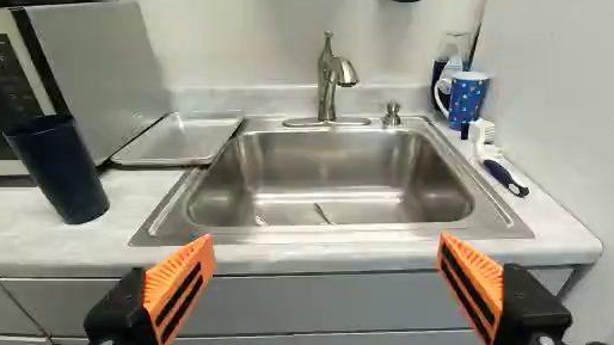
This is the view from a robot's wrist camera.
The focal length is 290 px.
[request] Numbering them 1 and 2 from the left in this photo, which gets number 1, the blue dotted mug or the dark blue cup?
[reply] the dark blue cup
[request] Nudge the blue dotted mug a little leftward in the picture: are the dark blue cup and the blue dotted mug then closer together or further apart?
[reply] closer together
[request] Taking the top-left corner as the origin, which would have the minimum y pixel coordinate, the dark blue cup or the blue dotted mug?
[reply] the blue dotted mug
